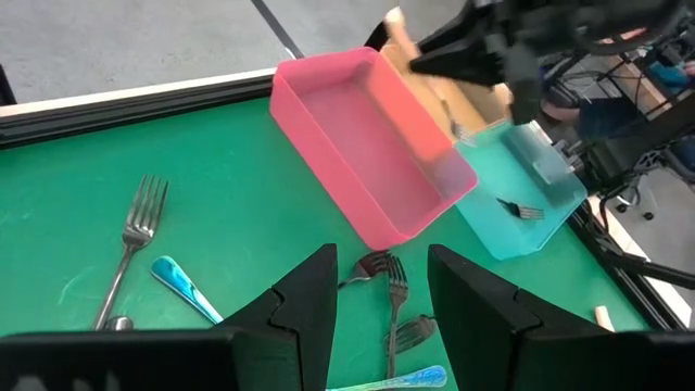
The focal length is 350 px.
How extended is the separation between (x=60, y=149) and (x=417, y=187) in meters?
0.415

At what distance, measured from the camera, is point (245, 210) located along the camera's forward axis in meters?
0.376

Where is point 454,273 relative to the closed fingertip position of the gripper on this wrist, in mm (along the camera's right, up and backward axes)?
(15, 1, 25)

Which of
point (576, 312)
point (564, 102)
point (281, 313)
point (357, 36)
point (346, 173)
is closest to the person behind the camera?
point (281, 313)

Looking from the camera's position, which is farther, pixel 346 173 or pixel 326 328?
pixel 346 173

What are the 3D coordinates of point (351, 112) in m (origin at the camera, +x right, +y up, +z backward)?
(0.000, 0.129, -0.525)

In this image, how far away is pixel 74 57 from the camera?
1.265m

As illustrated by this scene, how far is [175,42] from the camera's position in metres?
1.503

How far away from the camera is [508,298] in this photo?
0.231 ft

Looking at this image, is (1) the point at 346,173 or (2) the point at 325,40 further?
(2) the point at 325,40

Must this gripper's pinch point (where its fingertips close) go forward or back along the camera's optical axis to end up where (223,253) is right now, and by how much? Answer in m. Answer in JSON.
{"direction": "forward", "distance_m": 0.234}

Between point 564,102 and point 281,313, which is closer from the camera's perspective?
point 281,313

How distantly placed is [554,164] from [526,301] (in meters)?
0.686

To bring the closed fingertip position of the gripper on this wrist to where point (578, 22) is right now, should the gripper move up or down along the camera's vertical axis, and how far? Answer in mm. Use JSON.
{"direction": "up", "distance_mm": 159}

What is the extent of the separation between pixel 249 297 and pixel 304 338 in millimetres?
295

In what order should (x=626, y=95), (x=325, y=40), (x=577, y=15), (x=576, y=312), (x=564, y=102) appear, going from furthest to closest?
(x=564, y=102)
(x=325, y=40)
(x=626, y=95)
(x=576, y=312)
(x=577, y=15)

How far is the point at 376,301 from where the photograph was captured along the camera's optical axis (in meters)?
0.396

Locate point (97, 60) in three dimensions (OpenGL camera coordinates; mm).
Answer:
(-949, 518, -1301)

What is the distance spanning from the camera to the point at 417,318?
0.400 meters

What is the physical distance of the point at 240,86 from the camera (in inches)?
17.08

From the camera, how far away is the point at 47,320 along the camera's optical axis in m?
0.260

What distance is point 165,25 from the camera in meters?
1.523

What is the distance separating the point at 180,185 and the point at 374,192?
23.5 centimetres

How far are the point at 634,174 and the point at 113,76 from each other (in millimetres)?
1589

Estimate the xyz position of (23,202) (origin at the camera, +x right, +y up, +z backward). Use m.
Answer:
(-0.271, -0.003, -0.288)

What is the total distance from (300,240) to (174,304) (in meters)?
0.138

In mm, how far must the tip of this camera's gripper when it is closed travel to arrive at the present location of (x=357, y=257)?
307
